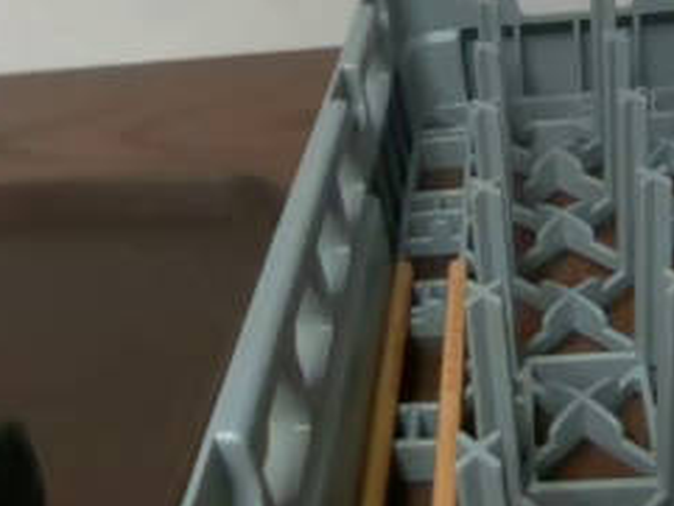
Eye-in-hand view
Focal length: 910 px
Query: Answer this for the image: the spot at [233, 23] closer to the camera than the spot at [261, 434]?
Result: no
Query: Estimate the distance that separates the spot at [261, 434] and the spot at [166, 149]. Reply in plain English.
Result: Around 34.1 cm.
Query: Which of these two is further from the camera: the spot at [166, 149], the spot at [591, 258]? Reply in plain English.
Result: The spot at [166, 149] is the farther one.
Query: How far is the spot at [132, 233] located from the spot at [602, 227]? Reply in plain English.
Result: It's about 22.8 cm.
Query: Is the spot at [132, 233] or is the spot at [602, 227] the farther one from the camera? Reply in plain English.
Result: The spot at [132, 233] is further.
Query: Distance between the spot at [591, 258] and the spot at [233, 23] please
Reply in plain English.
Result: Estimated: 33.5 cm.
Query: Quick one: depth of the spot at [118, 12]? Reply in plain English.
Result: That's 62.4 cm.
